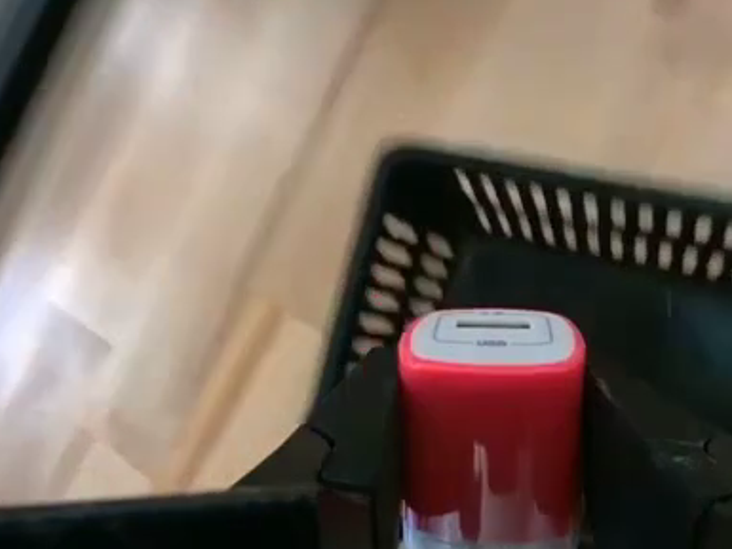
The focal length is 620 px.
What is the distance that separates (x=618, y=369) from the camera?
3.64 inches

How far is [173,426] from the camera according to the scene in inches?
9.66

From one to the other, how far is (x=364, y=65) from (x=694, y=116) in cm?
11.8

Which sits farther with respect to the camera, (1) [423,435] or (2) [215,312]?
(2) [215,312]

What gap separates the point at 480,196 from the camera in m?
0.170

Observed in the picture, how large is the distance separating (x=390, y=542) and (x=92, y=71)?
0.277 metres

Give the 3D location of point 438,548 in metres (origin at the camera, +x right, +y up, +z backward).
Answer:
(0.011, -0.040, -0.089)

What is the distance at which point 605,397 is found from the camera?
82 millimetres

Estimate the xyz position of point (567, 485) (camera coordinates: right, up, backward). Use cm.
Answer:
(2.9, -3.1, -8.6)

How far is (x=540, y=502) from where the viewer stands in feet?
0.281

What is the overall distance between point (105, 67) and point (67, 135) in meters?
0.034

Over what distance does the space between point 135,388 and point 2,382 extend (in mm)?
69

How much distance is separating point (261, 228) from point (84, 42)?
13.0cm

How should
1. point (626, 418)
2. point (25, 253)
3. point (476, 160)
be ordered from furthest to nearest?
point (25, 253) → point (476, 160) → point (626, 418)

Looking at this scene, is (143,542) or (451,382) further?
(451,382)

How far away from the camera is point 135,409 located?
0.832 feet

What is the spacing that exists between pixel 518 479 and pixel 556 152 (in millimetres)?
138

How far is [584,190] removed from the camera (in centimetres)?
14.5

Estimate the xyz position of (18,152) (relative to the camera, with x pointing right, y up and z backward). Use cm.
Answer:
(-15.4, 5.5, -29.6)

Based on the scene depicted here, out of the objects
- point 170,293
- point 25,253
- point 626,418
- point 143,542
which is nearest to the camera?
point 143,542

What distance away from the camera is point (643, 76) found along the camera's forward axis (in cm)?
18.8

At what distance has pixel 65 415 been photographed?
26.7 cm

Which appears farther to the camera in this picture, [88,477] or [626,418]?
[88,477]
